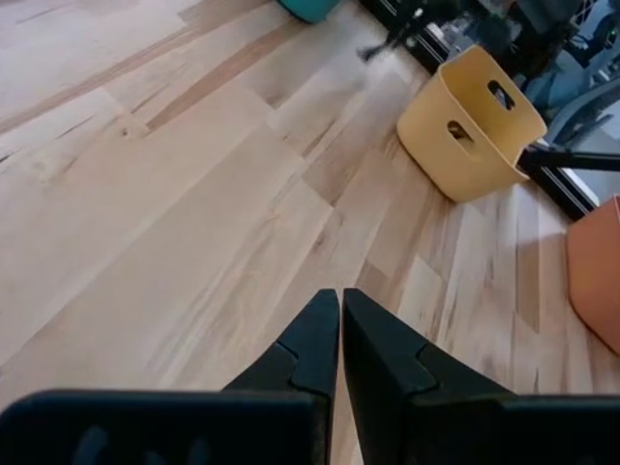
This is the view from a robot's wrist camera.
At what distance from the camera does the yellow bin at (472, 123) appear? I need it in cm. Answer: In this image, the depth of the yellow bin at (472, 123) is roughly 40.4 centimeters.
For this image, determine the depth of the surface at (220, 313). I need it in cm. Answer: In this image, the depth of the surface at (220, 313) is roughly 24.4 centimeters.
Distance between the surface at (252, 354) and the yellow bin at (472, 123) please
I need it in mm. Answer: The actual distance between the surface at (252, 354) and the yellow bin at (472, 123) is close to 305 millimeters.
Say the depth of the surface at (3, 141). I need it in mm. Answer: Looking through the camera, the surface at (3, 141) is about 219 millimeters away.
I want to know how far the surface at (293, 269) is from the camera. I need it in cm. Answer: Seen from the camera, the surface at (293, 269) lies at a depth of 29.2 centimeters.
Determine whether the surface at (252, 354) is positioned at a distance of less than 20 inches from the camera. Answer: Yes.
